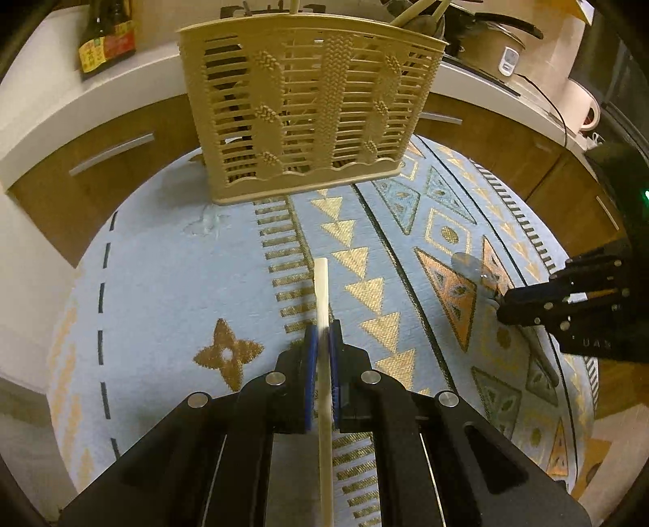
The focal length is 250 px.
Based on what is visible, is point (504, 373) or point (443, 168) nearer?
point (504, 373)

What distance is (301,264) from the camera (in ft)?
0.564

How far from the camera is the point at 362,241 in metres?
0.187

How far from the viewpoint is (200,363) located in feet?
0.430

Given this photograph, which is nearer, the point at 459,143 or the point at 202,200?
the point at 202,200

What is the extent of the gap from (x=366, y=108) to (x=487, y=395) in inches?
8.93

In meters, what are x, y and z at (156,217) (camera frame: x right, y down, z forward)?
(-0.148, -0.045, 0.181)

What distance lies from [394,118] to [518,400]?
0.821 ft

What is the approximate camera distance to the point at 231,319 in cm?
14.7

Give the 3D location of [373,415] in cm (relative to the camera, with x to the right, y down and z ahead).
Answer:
(1.5, 4.4, 6.5)

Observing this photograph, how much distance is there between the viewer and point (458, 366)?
0.474 ft

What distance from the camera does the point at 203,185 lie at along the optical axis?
0.666ft

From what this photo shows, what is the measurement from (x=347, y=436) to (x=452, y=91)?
0.442 meters

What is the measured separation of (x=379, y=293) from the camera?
167 mm

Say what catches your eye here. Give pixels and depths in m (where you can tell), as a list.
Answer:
- light blue patterned mat (162, 283): 0.152 m
- cream chopstick (322, 283): 0.144 m
- cooker (499, 44)
- tan slotted utensil basket (308, 113): 0.145 m
- white counter (121, 93)
- dark bottle (102, 33)

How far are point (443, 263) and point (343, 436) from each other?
0.483ft

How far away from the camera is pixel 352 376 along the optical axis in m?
0.080

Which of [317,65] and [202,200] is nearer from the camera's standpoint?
[317,65]
